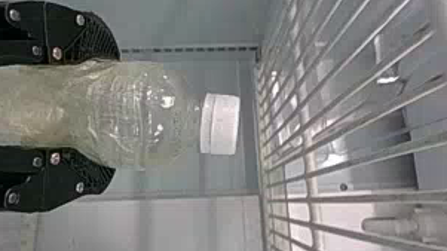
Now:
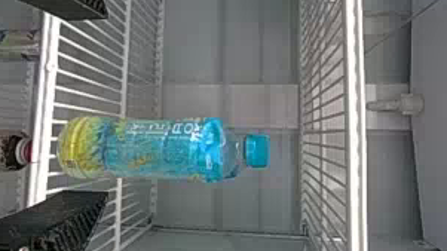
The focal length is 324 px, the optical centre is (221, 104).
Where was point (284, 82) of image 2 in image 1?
[239, 193]
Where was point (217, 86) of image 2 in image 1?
[134, 203]
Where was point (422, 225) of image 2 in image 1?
out of view
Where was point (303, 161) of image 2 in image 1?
out of view
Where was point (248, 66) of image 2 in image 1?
[183, 166]
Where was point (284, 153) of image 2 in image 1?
out of view
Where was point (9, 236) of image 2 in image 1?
on the gripper
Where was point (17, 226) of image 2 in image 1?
on the gripper
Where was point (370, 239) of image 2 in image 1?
out of view
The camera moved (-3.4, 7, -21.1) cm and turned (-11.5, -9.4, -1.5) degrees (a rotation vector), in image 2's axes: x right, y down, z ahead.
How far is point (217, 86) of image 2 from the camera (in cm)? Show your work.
Same point in image 1: (134, 203)
Lens distortion: small
Corrected for the turn = (134, 203) rotated by (11.5, 9.4, 1.5) degrees = (190, 132)
Shift in y = 132 - 86 = 46 px
Pixels from centre = 132 - 104 = 28 px
Depth = (focal length * move down - pixels from centre * move ahead) / shift = (324 * 7 - 28 * (-21.1)) / 46 = (2268 - (-590.8)) / 46 = 2858.8 / 46 = 62.1 cm
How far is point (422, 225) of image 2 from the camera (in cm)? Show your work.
Same point in image 1: out of view, so can't triangulate
Depth by eye: about 53.7 cm
